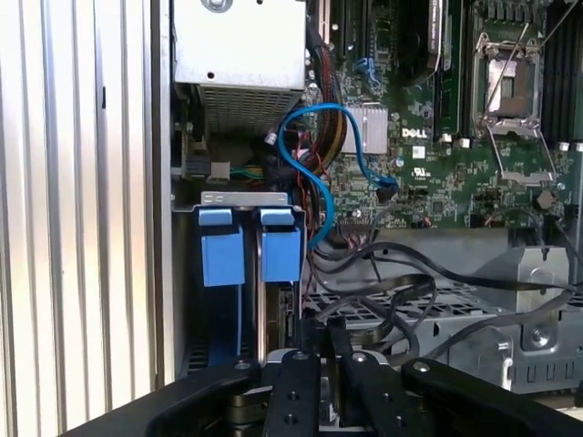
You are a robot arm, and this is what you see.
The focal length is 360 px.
From the viewpoint of this photo, the spot at pixel <26, 215> is 0.302m away.
The direct distance between the spot at pixel <414, 202> and the spot at pixel <393, 65> works out to 0.131m.
Judging by eye, the spot at pixel <498, 260> is 0.308m from the camera.
The extra depth of the spot at pixel <76, 340> over the spot at pixel <231, 174> is 0.071m.
Between the spot at pixel <158, 77> and the spot at pixel <393, 65>, the one more in the foreground is the spot at pixel <158, 77>.
From the lens, the spot at pixel <414, 202> is about 0.352m away.
